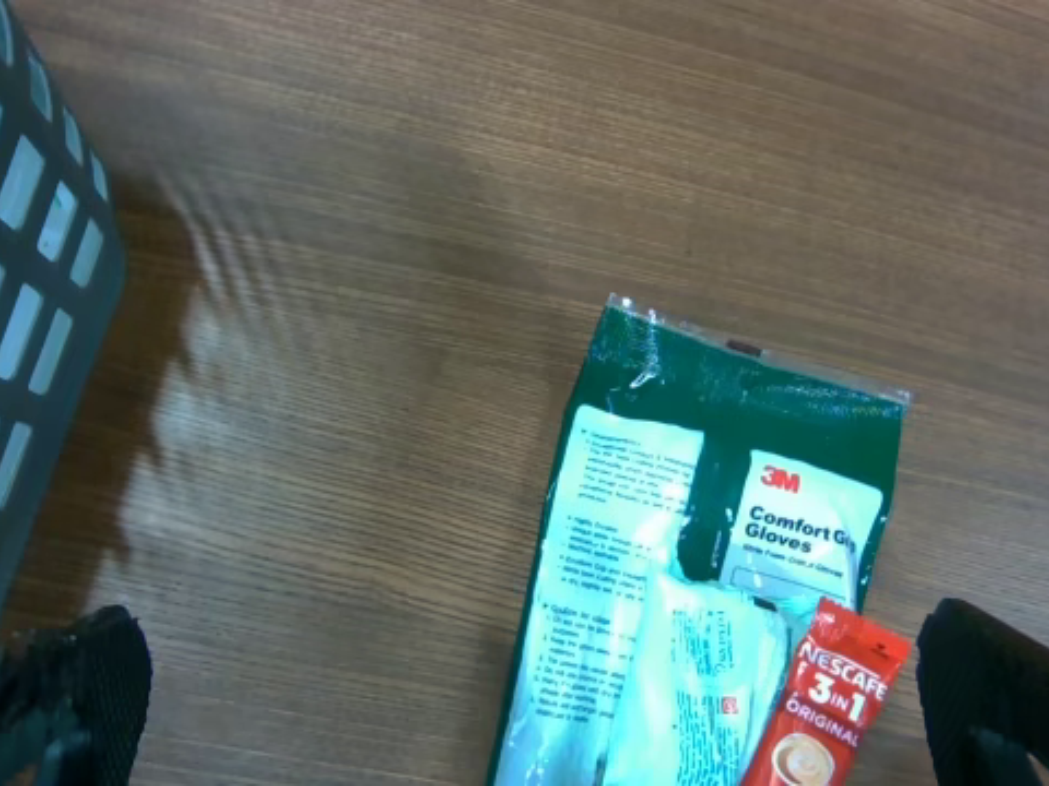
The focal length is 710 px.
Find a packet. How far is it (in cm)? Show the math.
Position in the image: (851, 656)
Opposite edges: (785, 692), (864, 730)
Span in the image = √((864 - 785)² + (730 - 692)²) = 88 px
Physical span ≈ 2.7 cm
Distance from the camera = focal length · physical span / span in the image = 710 · 2.7 / 88 = 21.8 cm
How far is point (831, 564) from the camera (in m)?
0.278
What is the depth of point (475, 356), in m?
0.294
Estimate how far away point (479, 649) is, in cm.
26.9
